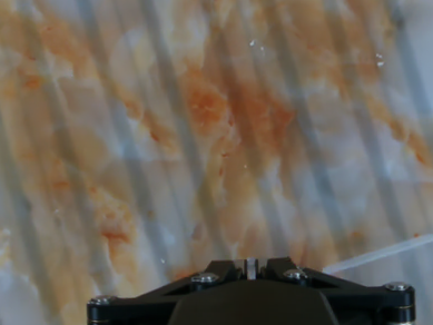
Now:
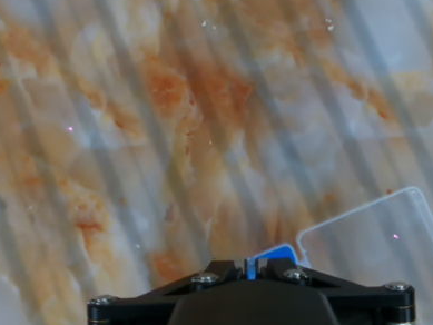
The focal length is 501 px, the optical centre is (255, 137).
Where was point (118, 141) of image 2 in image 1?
[152, 154]
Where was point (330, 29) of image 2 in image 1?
[379, 65]
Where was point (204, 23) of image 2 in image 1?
[252, 43]
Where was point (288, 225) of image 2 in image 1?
[313, 256]
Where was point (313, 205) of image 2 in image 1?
[340, 240]
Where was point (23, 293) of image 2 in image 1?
[44, 294]
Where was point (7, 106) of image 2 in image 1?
[40, 104]
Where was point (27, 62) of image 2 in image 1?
[64, 60]
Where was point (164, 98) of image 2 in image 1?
[203, 115]
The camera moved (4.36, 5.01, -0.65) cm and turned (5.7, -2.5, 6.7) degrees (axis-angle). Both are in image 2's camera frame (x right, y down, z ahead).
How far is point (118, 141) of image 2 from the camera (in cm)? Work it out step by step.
Same point in image 1: (152, 154)
Lens distortion: small
Without the rotation = (152, 154) rotated by (-5.7, 2.5, -6.7) degrees = (179, 214)
Shift in y = 214 − 141 = 73 px
Pixels from centre = 214 − 137 = 77 px
Depth = (focal length × move down − pixels from centre × move ahead) ÷ shift = (501 × 5.01 − 77 × (-0.65)) ÷ 73 = (2510.01 − (-50.05)) ÷ 73 = 2560.06 ÷ 73 = 35.1 cm
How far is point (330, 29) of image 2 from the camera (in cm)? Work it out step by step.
Same point in image 1: (379, 65)
Lens distortion: small
Without the rotation = (379, 65) rotated by (-5.7, 2.5, -6.7) degrees = (395, 99)
Shift in y = 99 − 29 = 70 px
Pixels from centre = 99 − 137 = -38 px
Depth = (focal length × move down − pixels from centre × move ahead) ÷ shift = (501 × 5.01 − (-38) × (-0.65)) ÷ 70 = (2510.01 − 24.7) ÷ 70 = 2485.31 ÷ 70 = 35.5 cm
